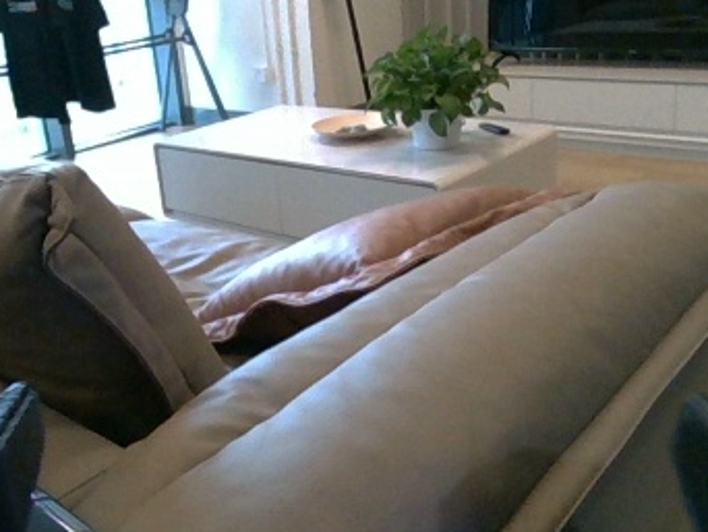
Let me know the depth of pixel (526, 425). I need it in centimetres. Approx. 63.6 centimeters.
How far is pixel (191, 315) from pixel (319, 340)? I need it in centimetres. Approx. 14.4 centimeters.
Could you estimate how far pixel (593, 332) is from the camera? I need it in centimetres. Approx. 75.3 centimeters.
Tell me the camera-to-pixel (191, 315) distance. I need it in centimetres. Approx. 80.2 centimeters.
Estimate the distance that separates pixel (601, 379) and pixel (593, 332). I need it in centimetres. Approx. 4.7 centimeters.
